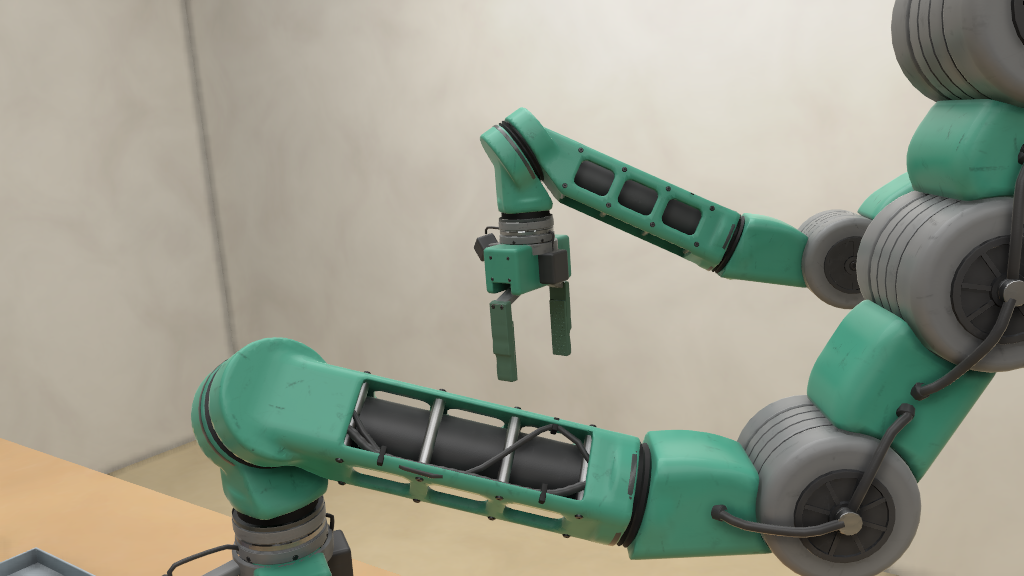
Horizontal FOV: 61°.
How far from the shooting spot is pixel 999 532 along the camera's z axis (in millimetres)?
2149

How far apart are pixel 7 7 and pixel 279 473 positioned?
318.1 centimetres

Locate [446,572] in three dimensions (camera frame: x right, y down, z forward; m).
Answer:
(-0.190, 0.826, 2.509)

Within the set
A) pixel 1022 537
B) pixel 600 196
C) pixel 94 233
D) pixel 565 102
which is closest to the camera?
pixel 600 196

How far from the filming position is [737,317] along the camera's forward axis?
96.31 inches

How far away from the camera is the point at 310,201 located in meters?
3.409

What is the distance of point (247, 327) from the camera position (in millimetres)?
3817

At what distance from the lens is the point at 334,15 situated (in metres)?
3.134

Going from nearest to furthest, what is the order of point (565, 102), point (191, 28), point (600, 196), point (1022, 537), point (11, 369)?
point (600, 196), point (1022, 537), point (565, 102), point (11, 369), point (191, 28)

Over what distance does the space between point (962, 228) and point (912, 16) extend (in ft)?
0.465

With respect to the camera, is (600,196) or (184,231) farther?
(184,231)

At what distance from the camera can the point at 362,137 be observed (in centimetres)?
317.3

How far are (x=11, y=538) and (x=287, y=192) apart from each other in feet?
8.059

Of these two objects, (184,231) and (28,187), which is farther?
(184,231)

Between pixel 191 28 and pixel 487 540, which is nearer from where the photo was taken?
pixel 487 540

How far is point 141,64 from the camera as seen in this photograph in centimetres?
348.6

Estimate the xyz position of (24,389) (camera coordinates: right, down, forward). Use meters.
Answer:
(-1.799, 0.375, 3.188)

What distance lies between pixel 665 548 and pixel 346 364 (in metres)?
3.019

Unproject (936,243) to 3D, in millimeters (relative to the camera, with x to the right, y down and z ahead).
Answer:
(246, -26, 500)

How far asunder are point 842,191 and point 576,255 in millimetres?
835

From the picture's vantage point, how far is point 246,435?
0.541 metres

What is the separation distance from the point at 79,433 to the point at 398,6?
80.54 inches

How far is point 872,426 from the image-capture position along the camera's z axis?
21.02 inches
